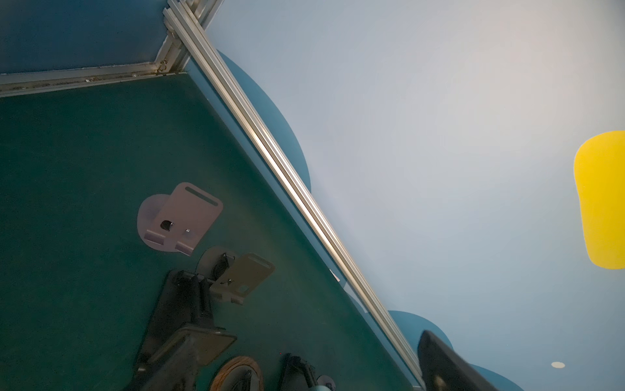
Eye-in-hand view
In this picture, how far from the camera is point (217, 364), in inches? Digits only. 12
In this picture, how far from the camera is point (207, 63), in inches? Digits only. 15
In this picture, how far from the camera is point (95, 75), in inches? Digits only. 12
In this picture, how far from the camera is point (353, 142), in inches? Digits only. 16
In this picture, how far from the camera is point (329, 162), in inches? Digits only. 18
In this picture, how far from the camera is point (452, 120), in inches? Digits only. 14
